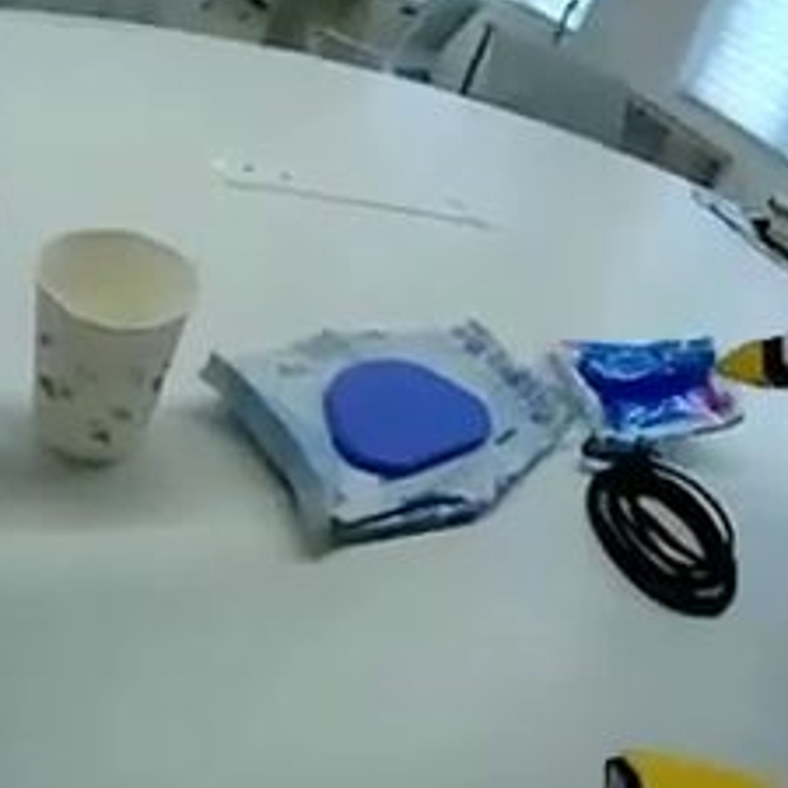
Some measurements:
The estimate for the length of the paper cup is 3.8 inches.
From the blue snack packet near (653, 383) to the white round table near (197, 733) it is 15.2 inches.
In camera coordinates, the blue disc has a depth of 14.7 inches.
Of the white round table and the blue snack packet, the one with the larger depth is the blue snack packet.
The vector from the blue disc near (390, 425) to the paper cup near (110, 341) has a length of 6.6 inches.
